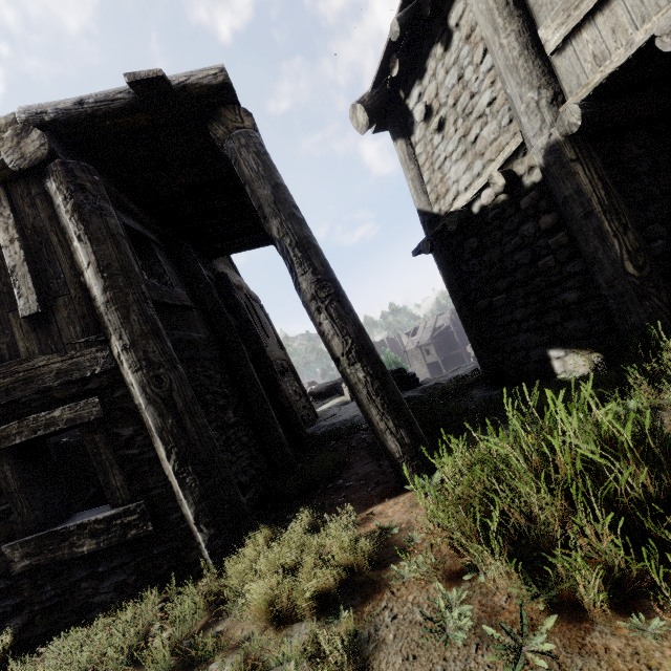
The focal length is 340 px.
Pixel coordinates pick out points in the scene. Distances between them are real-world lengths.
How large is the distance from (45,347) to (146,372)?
3.98 ft

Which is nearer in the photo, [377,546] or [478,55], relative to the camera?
[377,546]

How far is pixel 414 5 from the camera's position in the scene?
5.05m

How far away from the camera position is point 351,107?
255 inches

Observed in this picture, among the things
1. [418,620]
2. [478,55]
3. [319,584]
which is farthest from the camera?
[478,55]

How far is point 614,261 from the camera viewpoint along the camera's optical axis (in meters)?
3.69

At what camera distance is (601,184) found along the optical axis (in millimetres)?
3725

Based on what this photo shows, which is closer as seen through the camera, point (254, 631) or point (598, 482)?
point (598, 482)

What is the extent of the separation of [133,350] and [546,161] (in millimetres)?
5147

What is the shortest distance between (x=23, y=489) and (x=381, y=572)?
3.64m

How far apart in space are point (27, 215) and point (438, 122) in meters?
5.91

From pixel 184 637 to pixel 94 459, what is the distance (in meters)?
1.98

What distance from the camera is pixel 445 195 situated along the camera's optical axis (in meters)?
6.00

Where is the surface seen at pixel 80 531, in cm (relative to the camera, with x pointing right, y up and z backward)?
(-248, -190, -325)

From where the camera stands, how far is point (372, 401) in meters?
3.26

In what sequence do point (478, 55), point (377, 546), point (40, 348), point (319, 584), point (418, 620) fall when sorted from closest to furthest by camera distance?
1. point (418, 620)
2. point (319, 584)
3. point (377, 546)
4. point (40, 348)
5. point (478, 55)

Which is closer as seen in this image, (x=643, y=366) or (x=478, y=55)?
(x=643, y=366)

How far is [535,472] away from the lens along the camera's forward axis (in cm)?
203

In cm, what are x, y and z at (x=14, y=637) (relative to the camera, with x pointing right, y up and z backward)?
(-299, -282, -312)

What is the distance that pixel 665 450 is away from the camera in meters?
2.02

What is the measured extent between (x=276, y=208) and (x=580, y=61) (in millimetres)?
3675

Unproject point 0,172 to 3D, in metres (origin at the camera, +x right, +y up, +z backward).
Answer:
(-3.77, 1.83, -3.78)

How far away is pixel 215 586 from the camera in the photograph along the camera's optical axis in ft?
8.96
